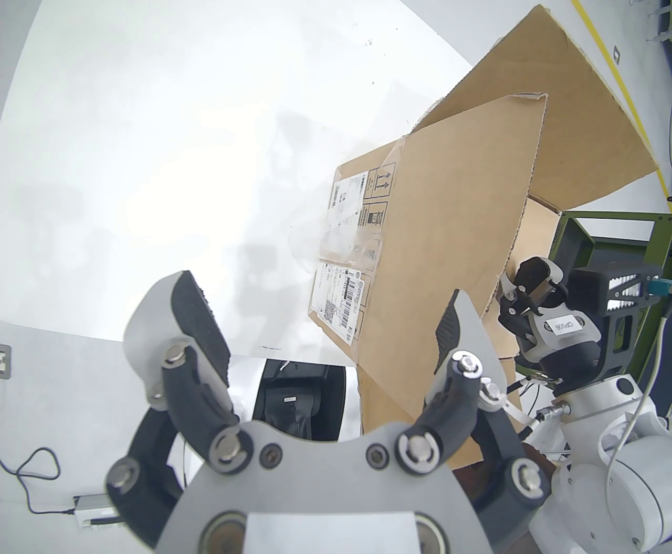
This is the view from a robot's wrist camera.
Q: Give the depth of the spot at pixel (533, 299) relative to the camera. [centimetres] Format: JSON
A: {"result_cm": 30.3}
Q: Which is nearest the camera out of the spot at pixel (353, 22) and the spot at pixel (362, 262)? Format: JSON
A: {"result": "spot at pixel (362, 262)"}
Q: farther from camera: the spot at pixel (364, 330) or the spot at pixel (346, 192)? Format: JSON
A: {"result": "spot at pixel (346, 192)"}
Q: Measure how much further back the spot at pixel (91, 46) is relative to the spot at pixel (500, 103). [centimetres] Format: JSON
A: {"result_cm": 9.1}
